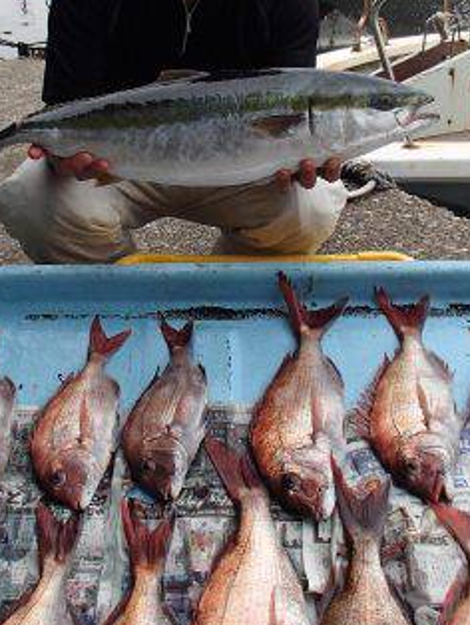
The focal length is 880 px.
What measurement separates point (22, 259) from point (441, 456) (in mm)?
2469

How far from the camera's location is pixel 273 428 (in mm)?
2238

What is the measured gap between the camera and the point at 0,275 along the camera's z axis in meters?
2.61

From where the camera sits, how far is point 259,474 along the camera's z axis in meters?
2.18

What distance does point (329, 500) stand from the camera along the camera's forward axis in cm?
212

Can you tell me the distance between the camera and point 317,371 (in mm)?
2390

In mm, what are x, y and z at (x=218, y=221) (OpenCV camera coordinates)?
(-65, -349, 3359)

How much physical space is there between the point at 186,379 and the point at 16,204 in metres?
1.13

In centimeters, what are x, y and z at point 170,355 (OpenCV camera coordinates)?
(-18, 12, 246)

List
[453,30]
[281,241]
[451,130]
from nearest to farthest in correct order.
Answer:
[281,241] → [451,130] → [453,30]

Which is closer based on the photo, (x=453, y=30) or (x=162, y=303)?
(x=162, y=303)

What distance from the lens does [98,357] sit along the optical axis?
2.46 metres

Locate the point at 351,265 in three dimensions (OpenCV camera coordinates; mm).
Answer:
(346, -140, 2605)

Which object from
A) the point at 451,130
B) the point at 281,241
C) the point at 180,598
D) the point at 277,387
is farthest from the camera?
the point at 451,130

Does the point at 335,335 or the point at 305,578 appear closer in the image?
the point at 305,578

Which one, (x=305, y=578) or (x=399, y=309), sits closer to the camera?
(x=305, y=578)

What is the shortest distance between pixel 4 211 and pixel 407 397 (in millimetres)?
1644

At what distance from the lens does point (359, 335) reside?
252 centimetres

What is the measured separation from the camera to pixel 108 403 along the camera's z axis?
2.36m

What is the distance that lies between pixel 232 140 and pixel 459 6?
7.07m

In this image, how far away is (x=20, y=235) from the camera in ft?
10.5

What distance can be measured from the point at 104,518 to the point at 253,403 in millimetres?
502

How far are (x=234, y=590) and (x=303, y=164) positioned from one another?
52.7 inches
